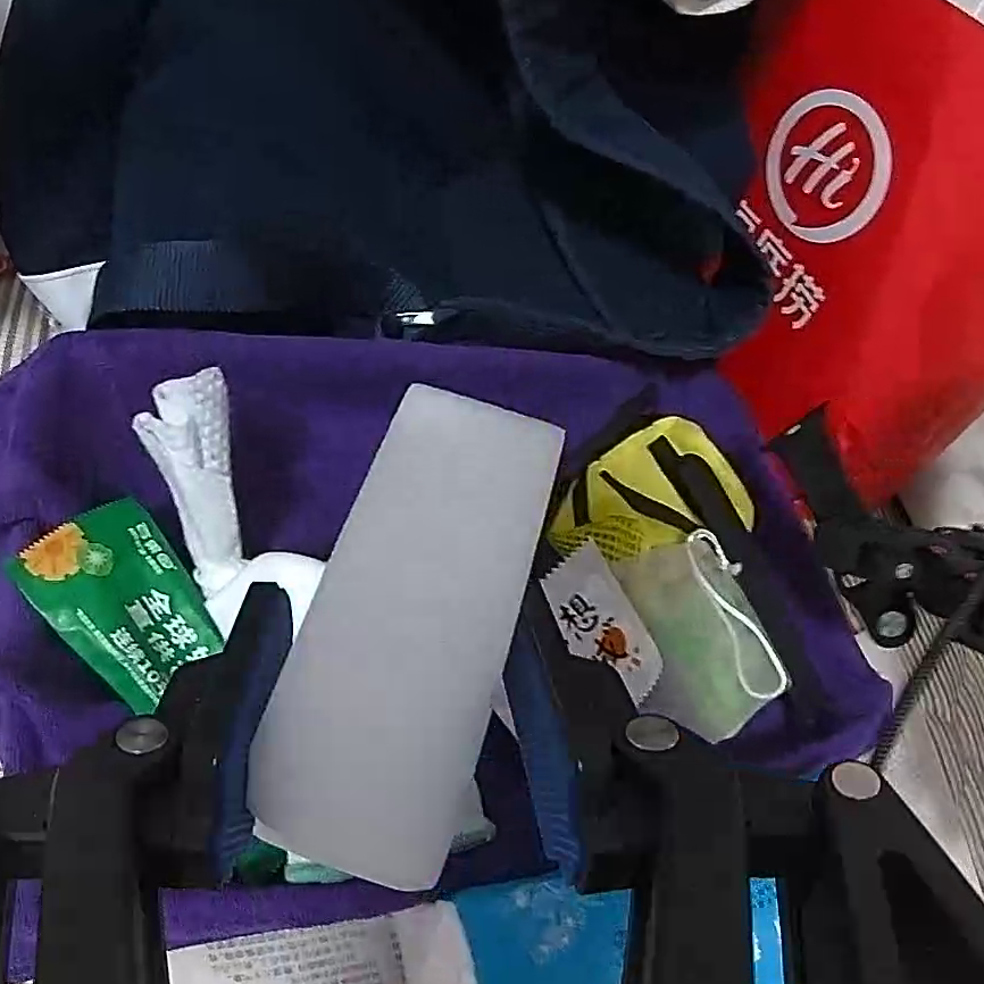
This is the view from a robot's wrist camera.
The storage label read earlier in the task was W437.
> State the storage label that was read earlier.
W437
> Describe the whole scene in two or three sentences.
A black gripper holds a pale, flat-sided block above a purple cloth scattered with small packets and other items. A dark navy fabric item lies behind the cloth, and a red bag with a round white logo is at the upper right. Blue and white packaging is partly visible at the bottom.
> camera to the purple towel seen at <65, 420> distance pls
23.2 centimetres
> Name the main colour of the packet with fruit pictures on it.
Green
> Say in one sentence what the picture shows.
A gripper is holding a pale rectangular block over a purple cloth with assorted small items on it.
